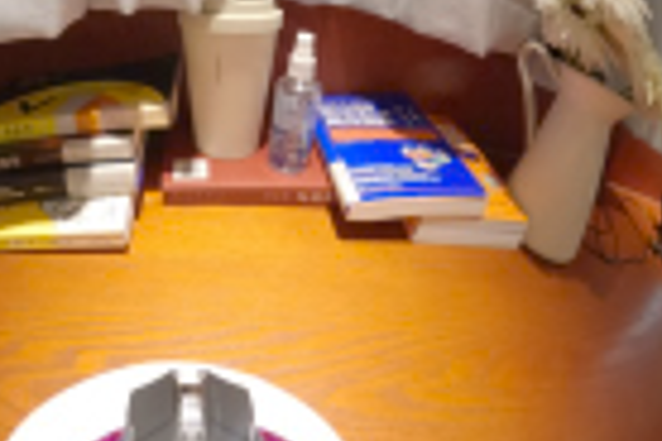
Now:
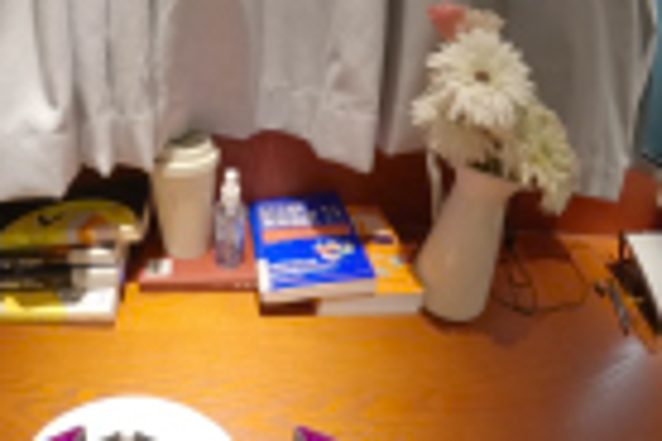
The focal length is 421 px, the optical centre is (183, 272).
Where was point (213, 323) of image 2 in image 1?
[276, 248]
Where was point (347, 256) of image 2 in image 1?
[446, 166]
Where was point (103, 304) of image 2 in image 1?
[111, 219]
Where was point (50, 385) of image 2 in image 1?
[33, 346]
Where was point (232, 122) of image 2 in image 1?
out of view
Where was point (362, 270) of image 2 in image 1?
[467, 185]
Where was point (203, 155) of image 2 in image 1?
[264, 10]
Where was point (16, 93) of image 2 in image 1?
out of view
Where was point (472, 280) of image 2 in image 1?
[577, 213]
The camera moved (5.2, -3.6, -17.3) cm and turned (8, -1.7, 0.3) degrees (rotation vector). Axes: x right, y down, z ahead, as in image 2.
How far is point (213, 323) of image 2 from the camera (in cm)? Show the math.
Same point in image 1: (276, 248)
Lens distortion: small
Without the rotation = (276, 248) rotated by (-8, 1.7, -0.3) degrees = (289, 306)
Disparity in x = 289 - 213 = 76 px
Pixels from centre = 289 - 183 = 106 px
Depth = (focal length * move right - pixels from centre * move ahead) / disparity = (421 * 5.2 - 106 * (-17.3)) / 76 = (2189.2 - (-1833.8)) / 76 = 4023 / 76 = 52.9 cm
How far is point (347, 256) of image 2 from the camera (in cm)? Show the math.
Same point in image 1: (446, 166)
Lens distortion: too large to triangulate
Estimated depth ≈ 51.7 cm
